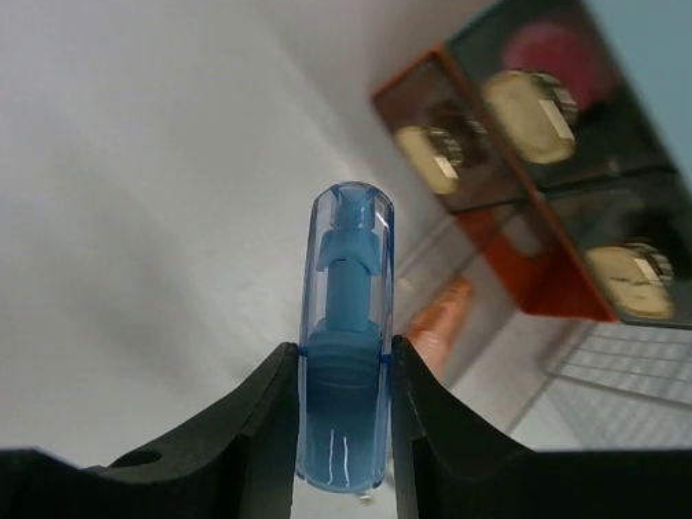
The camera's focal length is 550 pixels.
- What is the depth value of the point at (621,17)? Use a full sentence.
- The estimated depth of the point at (621,17) from the camera is 6.9 inches.
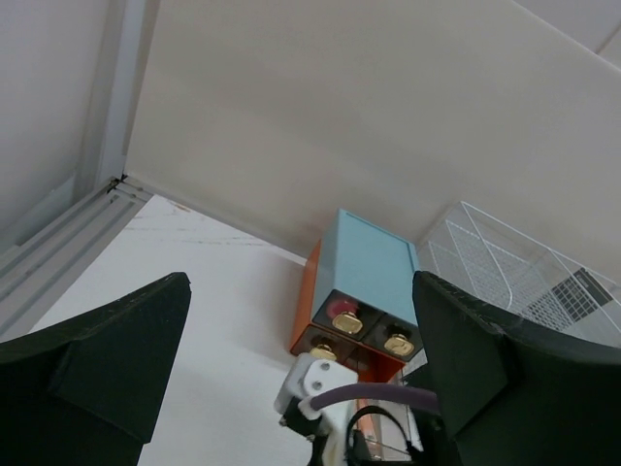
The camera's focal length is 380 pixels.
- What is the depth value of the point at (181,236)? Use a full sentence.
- The estimated depth of the point at (181,236) from the camera is 26.0 inches.
